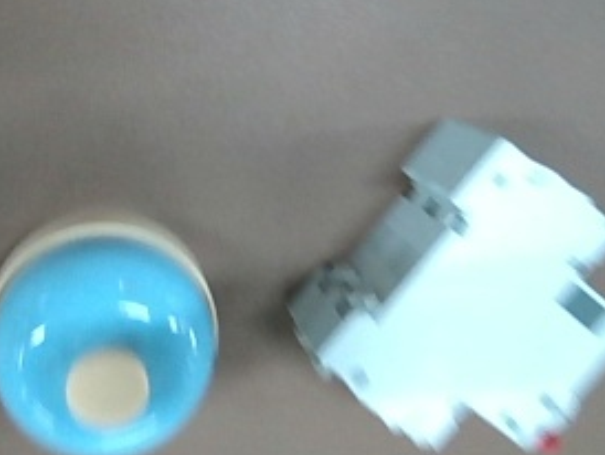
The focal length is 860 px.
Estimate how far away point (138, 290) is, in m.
0.210
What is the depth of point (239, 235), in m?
0.242
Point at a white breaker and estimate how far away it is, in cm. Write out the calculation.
Location: (462, 305)
Edges: (385, 419), (569, 185)
Size in the image = √((569 − 385)² + (419 − 185)²) = 298 px
True size ≈ 7.6 cm
Depth = focal length × true size ÷ size in the image = 860 × 7.6 ÷ 298 = 21.9 cm
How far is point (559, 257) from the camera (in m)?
0.218
